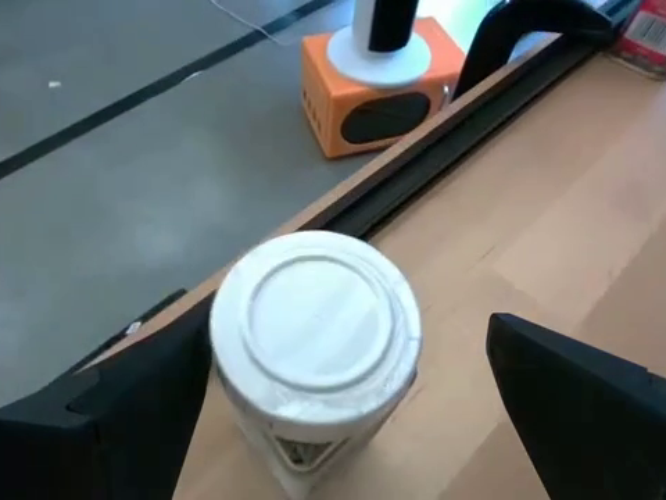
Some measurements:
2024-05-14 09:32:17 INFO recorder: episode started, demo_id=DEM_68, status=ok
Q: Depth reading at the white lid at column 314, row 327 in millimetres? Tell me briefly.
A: 92 millimetres, roughly.
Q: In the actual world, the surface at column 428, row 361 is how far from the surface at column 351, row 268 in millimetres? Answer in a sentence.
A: It comes to 118 millimetres.
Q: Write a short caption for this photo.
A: White-capped container between gripper fingers
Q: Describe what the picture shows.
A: A container with a round white lid stands near the edge of a wooden surface between two black gripper fingers, with an orange box-shaped object in the background.
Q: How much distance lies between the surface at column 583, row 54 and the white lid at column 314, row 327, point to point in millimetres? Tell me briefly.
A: 323 millimetres
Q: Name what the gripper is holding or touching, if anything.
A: Nothing clearly held; a white-lidded container is between its fingers
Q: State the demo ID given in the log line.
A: The demo ID is DEM_68.
